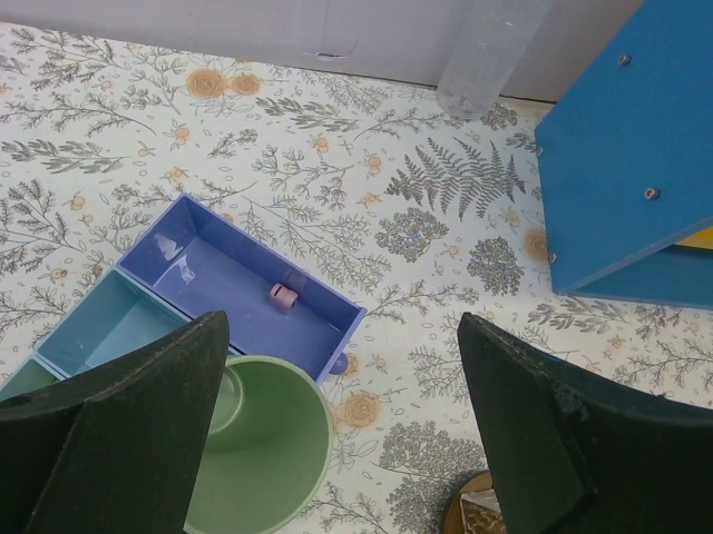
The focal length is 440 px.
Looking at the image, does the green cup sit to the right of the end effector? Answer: Nope
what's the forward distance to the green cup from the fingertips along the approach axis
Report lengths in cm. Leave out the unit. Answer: 0.8
